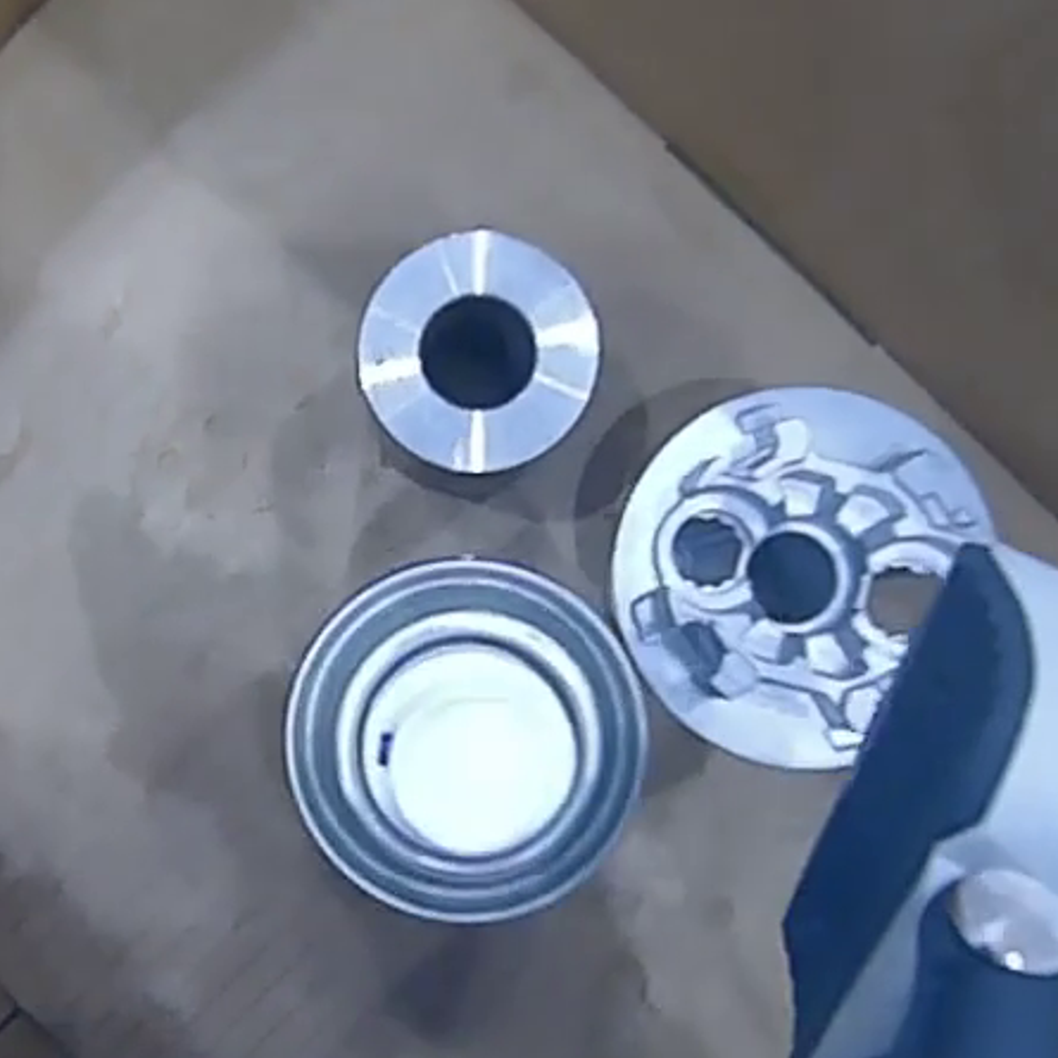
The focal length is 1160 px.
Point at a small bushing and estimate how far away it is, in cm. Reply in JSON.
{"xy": [479, 350], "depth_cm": 19.3}
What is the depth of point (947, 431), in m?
0.230
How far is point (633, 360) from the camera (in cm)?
23.3
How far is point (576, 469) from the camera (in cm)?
23.3
